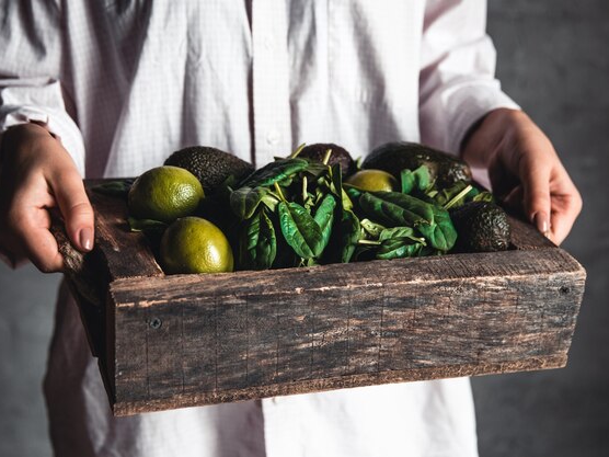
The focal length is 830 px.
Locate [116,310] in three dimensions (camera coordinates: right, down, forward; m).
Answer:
(-0.15, 0.06, 0.64)

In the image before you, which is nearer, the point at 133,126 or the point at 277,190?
the point at 277,190

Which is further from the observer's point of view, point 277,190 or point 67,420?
point 67,420

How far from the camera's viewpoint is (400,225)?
77 cm

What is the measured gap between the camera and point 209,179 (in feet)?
2.81

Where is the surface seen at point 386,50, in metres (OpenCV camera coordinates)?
(0.11, -0.24, 1.13)

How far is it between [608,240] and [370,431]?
118 cm

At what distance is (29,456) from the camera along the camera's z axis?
6.26 feet

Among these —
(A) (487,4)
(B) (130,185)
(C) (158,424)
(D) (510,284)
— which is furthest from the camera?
(A) (487,4)

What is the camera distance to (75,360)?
3.72ft

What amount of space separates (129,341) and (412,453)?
602mm

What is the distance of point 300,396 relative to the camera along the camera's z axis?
105 cm

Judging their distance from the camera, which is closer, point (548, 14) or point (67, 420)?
point (67, 420)

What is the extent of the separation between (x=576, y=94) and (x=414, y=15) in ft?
3.06

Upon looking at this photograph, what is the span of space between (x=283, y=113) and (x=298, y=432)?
416mm

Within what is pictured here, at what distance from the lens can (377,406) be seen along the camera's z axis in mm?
1104

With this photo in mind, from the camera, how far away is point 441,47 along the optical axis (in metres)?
1.24

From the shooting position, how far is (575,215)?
956 millimetres

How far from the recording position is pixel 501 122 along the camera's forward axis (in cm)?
104

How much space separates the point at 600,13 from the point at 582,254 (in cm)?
58

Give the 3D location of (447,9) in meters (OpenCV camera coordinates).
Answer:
(0.21, -0.33, 1.23)

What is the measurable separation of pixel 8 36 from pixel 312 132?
418mm

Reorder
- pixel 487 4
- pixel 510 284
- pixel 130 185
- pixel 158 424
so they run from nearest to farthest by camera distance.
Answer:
pixel 510 284, pixel 130 185, pixel 158 424, pixel 487 4
